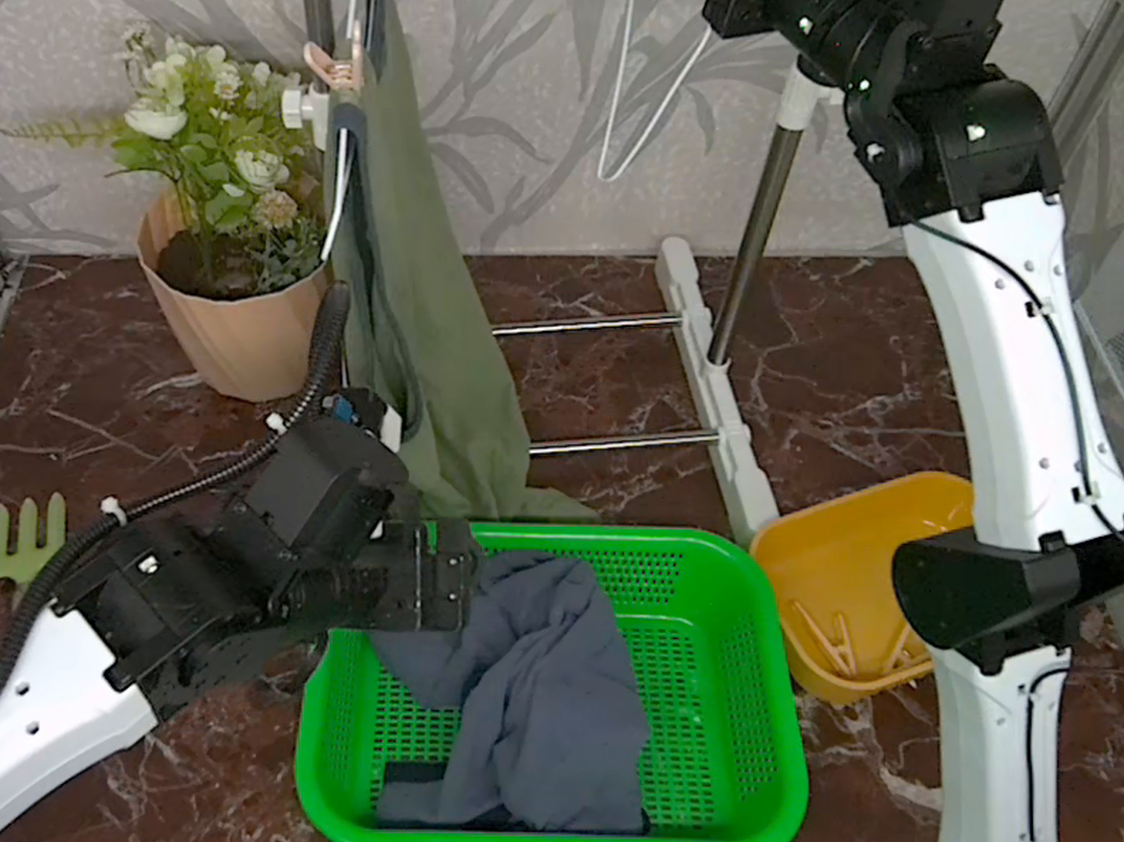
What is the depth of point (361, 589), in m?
0.607
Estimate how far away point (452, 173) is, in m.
1.181
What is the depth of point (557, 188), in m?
1.203
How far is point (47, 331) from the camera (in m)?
1.172
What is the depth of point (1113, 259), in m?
0.872
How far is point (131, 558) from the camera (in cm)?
49.1
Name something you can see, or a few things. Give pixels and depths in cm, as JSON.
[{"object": "wooden clothespin on green top", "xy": [334, 75], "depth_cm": 62.6}]
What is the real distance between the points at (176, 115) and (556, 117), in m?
0.417
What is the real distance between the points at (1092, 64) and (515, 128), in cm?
57.8
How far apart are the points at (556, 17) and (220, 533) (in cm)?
69.7
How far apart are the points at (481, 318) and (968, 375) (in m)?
0.555
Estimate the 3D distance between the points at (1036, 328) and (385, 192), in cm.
43.2
